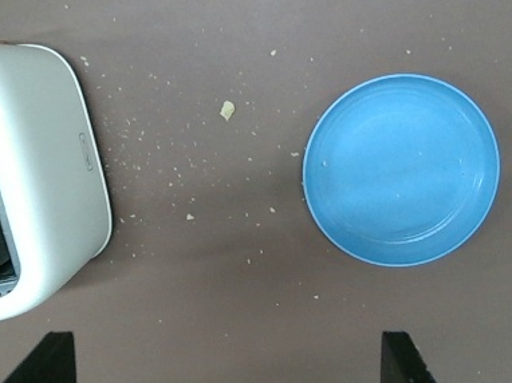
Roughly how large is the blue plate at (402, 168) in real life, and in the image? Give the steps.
True size ≈ 20.0 cm
Edges: (302, 170), (499, 170)
Size in the image = 499 - 302 = 197 px
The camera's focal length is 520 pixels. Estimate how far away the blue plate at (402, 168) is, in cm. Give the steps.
Depth = focal length × true size / size in the image = 520 × 20.0 / 197 = 52.8 cm
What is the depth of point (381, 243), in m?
0.549
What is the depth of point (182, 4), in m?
0.525
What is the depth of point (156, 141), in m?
0.547
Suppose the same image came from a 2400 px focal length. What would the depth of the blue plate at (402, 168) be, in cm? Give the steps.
Depth = focal length × true size / size in the image = 2400 × 20.0 / 197 = 243.7 cm
